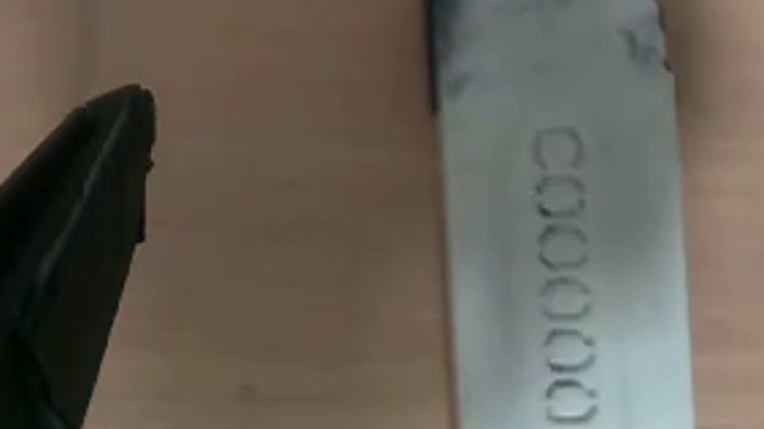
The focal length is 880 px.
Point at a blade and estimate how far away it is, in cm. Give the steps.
Position in the image: (549, 41)
Edge pixels: (449, 282), (683, 265)
Size in pixels = sqrt((683 - 449)^2 + (282 - 265)^2) = 235 px
True size ≈ 4.6 cm
Depth = focal length * true size / size in pixels = 880 * 4.6 / 235 = 17.2 cm
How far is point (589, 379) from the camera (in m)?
0.16
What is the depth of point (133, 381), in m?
0.17
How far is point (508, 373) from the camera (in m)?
0.16
